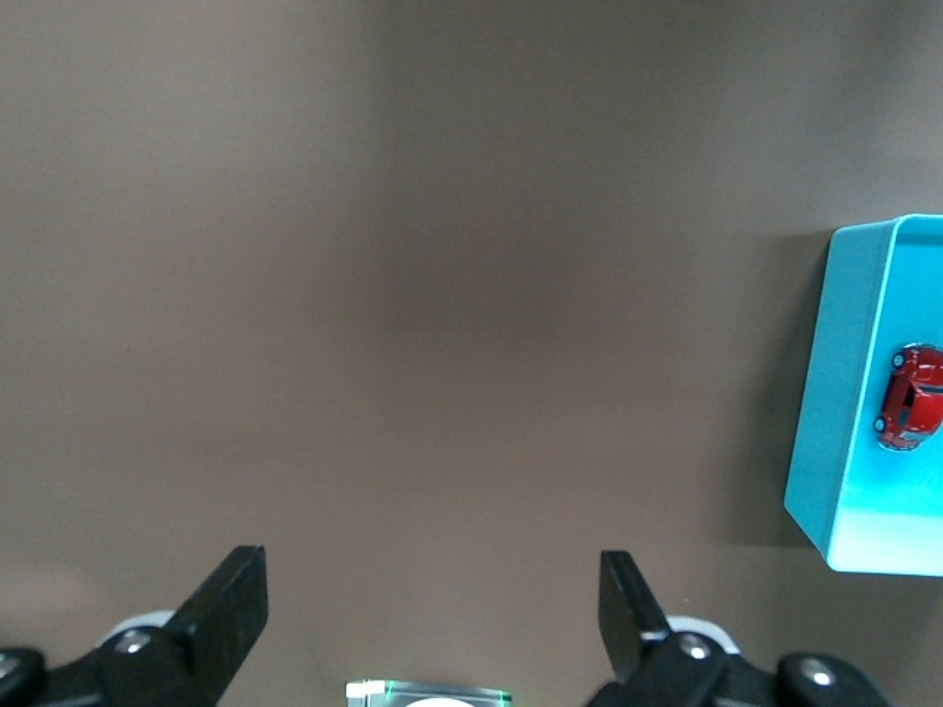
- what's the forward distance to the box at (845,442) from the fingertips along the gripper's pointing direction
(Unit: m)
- 0.282 m
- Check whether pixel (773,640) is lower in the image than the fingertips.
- yes
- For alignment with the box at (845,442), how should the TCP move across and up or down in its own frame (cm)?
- right 30.9 cm, then down 4.3 cm
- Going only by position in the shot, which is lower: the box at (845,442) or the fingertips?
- the fingertips
